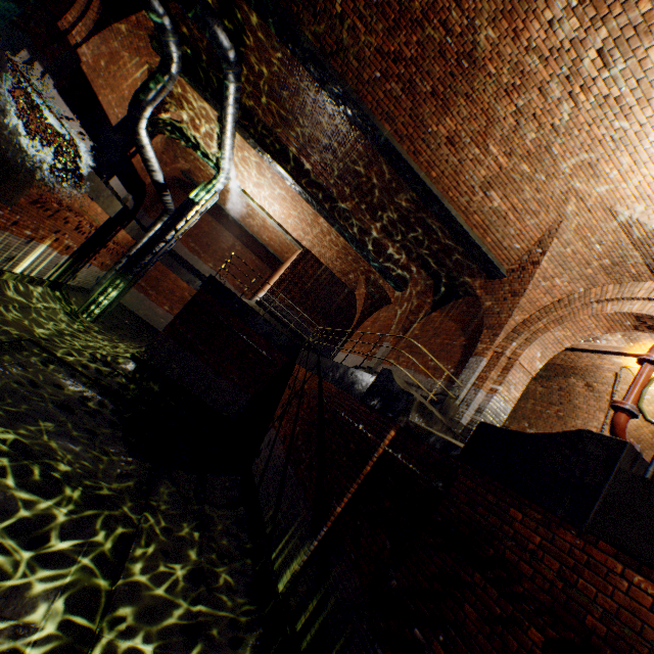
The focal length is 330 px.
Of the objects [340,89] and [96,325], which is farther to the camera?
[96,325]

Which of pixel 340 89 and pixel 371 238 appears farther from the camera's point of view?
pixel 371 238

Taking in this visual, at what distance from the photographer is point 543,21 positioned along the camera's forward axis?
4.55 m

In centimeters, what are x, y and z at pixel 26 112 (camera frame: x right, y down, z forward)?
(-757, -539, 823)

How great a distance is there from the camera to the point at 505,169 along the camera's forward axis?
22.1ft

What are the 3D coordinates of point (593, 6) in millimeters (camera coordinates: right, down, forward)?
(3301, -3972, 4055)

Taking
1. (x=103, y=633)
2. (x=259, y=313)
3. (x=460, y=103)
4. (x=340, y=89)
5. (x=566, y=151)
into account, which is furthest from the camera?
(x=259, y=313)

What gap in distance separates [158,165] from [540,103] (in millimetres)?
13479

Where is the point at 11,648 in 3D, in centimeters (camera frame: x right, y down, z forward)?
(-335, 342, 348)

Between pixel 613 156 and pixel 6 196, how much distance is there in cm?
1346

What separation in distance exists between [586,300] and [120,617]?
10265 mm

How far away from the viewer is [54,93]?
10.4 m

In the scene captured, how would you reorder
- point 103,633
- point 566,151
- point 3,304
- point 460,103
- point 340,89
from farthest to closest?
point 3,304
point 340,89
point 460,103
point 566,151
point 103,633

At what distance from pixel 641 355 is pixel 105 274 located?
22.0 m

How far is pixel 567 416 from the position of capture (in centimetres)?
1123

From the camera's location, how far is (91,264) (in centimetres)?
1580

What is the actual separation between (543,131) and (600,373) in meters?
7.91

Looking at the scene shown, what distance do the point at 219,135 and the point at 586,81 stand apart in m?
13.1

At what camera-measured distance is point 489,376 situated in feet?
27.0

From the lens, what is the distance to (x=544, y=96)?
17.4 feet

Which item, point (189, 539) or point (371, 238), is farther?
point (371, 238)

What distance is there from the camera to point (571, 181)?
20.1 ft

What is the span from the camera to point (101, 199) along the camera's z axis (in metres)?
12.3
